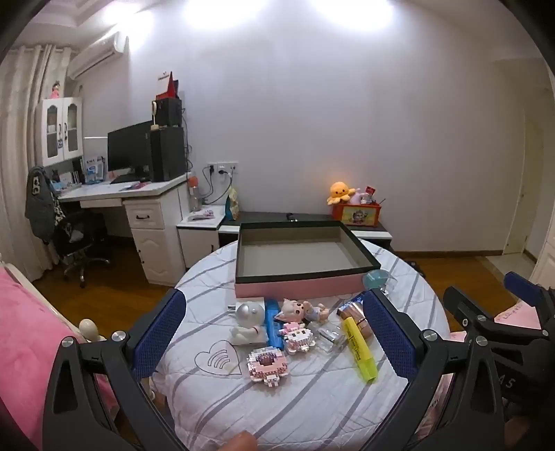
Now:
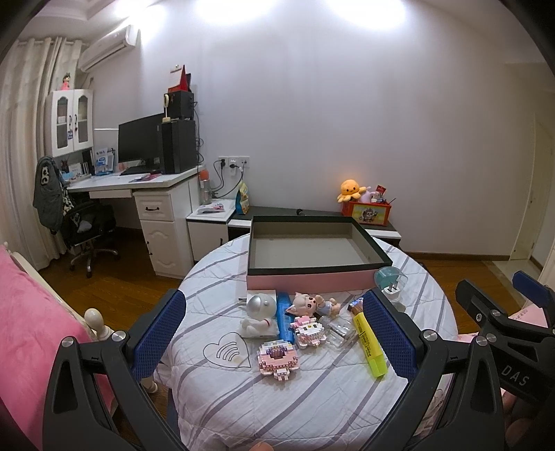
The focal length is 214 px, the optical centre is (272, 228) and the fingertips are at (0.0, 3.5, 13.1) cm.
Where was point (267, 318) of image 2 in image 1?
[256, 326]
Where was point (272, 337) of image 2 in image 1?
[261, 344]
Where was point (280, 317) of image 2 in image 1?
[269, 324]
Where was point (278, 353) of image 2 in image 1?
[268, 360]
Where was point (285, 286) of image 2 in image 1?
[274, 292]
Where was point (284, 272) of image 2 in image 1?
[273, 279]
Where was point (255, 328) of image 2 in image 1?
[244, 335]
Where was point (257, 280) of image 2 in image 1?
[245, 287]
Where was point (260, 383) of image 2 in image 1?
[251, 389]
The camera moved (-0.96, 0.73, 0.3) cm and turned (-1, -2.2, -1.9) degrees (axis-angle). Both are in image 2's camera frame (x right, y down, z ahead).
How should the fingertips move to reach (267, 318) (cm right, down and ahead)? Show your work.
Same point in image 1: (256, 326)
Lens distortion: small
Corrected for the turn = (256, 326) rotated by (1, 2.2, 1.9) degrees = (261, 321)
Parallax in x = 261 − 267 = -6 px, too small to triangulate
Estimated depth ≈ 28.7 cm
Right of the camera ≈ -0.6 cm
Down from the camera ≈ 12.9 cm
Offset = (right, down, depth) − fingertips = (-0.6, 12.9, 28.7) − (0.0, 3.5, 13.1) = (-0.6, 9.4, 15.6) cm
Between the fingers? no
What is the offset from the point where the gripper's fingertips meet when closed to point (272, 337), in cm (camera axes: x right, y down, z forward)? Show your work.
Same point in image 1: (261, 344)
Lens distortion: too large to triangulate
Estimated depth ≈ 28.9 cm
Right of the camera ≈ 0.1 cm
Down from the camera ≈ 16.3 cm
Offset = (right, down, depth) − fingertips = (0.1, 16.3, 28.9) − (0.0, 3.5, 13.1) = (0.1, 12.8, 15.8) cm
Between the fingers? no
